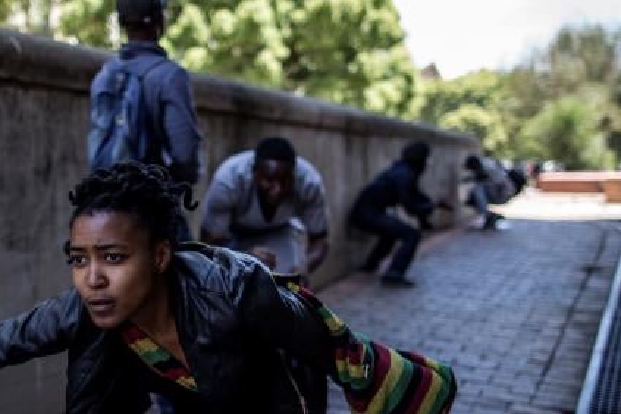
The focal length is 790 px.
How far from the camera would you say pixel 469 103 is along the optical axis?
55.0m

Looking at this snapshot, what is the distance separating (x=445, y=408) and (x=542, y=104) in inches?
1911

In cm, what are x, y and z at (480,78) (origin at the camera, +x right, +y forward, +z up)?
(1139, 5587, 865)

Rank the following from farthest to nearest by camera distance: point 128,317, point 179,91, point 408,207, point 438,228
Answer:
point 438,228 > point 408,207 > point 179,91 > point 128,317

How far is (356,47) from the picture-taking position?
987 inches

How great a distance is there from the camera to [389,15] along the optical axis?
2537 cm

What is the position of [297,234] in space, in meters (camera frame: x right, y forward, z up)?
(-0.08, 4.74, -0.16)

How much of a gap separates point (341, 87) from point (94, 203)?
23.3m

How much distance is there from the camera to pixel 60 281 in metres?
4.31

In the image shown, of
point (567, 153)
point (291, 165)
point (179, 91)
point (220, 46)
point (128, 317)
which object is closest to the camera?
point (128, 317)

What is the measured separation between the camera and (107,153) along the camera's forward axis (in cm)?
368

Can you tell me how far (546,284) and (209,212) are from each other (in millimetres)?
5013

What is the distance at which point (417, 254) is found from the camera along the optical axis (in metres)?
10.4

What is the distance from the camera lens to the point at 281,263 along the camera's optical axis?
15.2 feet

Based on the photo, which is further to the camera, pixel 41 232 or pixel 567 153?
pixel 567 153

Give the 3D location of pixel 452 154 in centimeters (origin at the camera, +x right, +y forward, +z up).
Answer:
(245, 1428, 90)

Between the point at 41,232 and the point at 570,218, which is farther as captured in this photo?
the point at 570,218

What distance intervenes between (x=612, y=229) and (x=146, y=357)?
12.0 m

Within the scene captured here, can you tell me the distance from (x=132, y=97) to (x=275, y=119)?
10.7ft

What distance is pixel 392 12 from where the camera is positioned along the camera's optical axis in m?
25.8

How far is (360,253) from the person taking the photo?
937cm

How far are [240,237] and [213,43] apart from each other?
1891 centimetres

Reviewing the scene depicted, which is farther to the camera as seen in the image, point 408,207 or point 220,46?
point 220,46
